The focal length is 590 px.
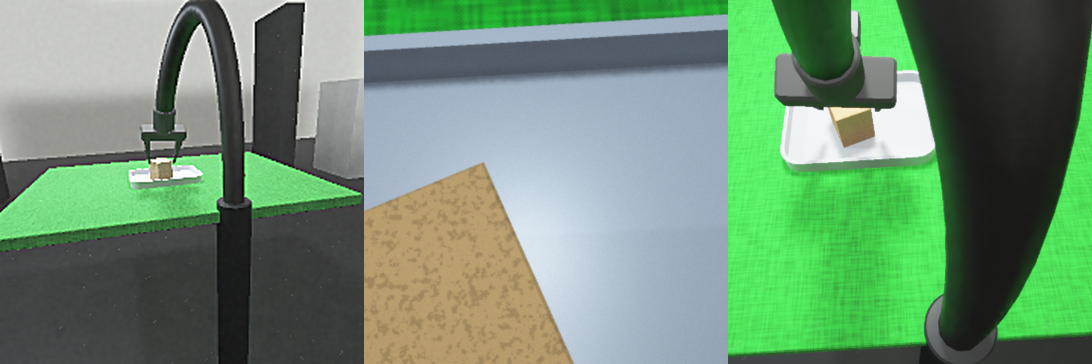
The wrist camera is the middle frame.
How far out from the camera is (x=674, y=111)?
0.688 feet

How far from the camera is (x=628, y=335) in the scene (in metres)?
0.184

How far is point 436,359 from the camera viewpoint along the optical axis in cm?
11.3

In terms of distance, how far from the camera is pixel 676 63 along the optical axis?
21.5 cm

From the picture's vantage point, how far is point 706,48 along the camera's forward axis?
0.677ft

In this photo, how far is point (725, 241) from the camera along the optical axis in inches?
7.68

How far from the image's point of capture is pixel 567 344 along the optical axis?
0.183 metres

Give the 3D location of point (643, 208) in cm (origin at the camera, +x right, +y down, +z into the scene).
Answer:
(3.2, 0.9, 19.8)

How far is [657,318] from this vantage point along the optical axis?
186mm

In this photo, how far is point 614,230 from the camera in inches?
7.68
